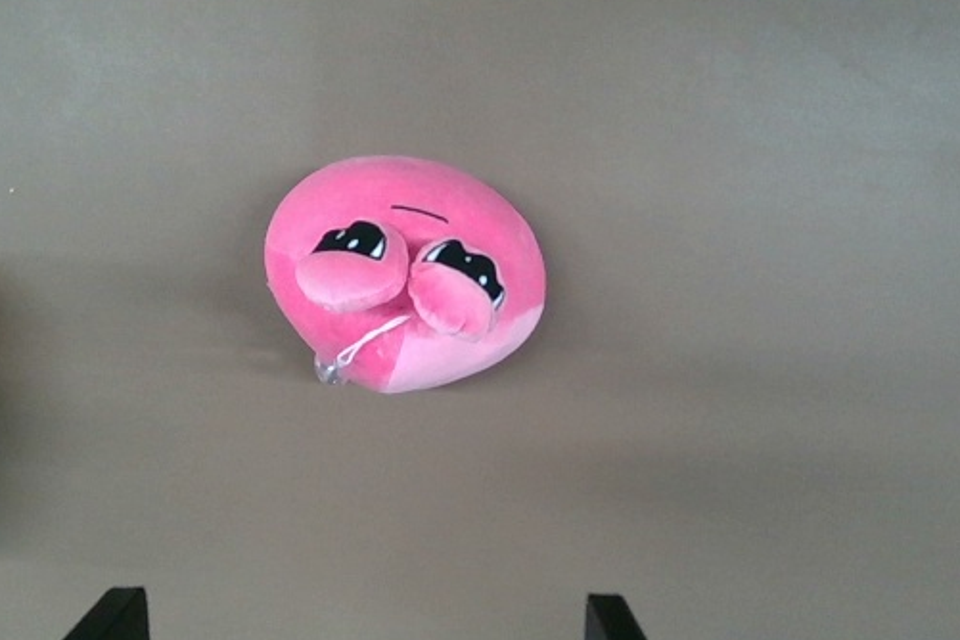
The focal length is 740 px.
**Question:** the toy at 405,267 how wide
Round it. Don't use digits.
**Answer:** Seven inches

